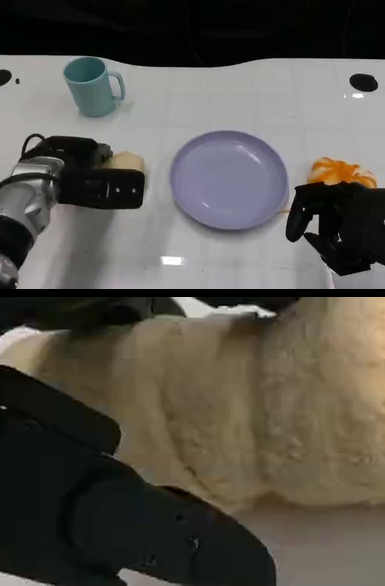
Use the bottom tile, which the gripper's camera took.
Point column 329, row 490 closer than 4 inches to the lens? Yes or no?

No

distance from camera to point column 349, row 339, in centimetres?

It's 12.2 centimetres away.

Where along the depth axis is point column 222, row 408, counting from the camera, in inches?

Around 5.4 inches.

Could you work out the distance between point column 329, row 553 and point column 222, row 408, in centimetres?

Around 5.6 centimetres.

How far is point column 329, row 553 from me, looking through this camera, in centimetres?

Approximately 16.1 centimetres.

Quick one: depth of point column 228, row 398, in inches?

5.4 inches or so.

